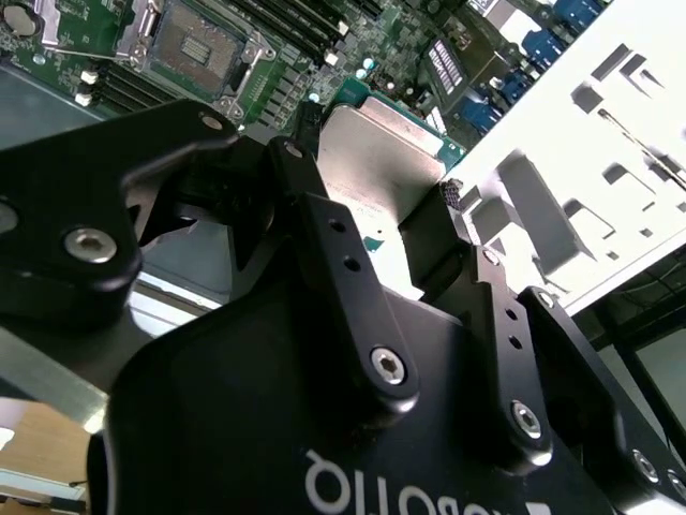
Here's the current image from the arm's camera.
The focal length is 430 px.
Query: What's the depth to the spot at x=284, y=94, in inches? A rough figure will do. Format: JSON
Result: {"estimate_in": 13}
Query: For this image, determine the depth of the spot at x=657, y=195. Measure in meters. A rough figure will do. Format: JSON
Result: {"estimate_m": 0.42}
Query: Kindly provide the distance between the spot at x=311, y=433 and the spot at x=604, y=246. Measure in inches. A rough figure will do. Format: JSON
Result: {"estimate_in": 20}
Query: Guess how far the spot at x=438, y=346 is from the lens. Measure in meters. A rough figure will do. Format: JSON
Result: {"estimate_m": 0.09}
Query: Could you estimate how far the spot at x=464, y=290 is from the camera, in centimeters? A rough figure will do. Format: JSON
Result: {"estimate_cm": 12}
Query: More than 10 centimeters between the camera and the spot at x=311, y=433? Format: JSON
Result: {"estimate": false}
